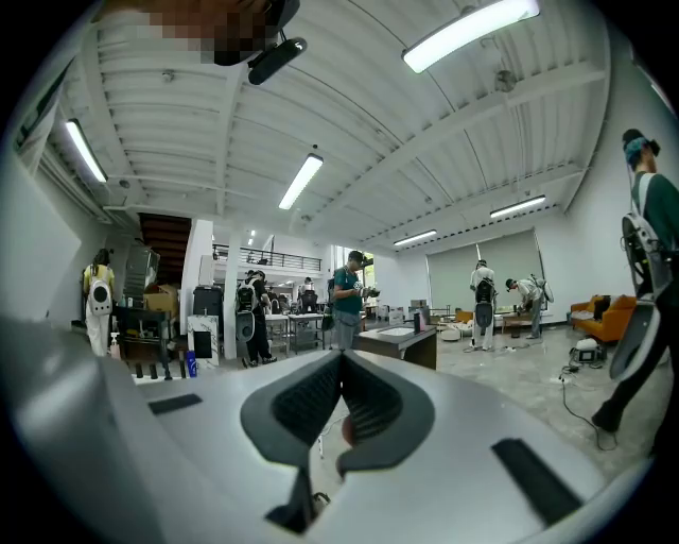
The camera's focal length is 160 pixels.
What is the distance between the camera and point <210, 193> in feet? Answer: 7.4 ft
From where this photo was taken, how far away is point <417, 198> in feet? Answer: 9.2 ft
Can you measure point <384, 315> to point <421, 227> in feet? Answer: 11.0 ft
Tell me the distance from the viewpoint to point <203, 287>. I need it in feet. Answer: 8.5 ft
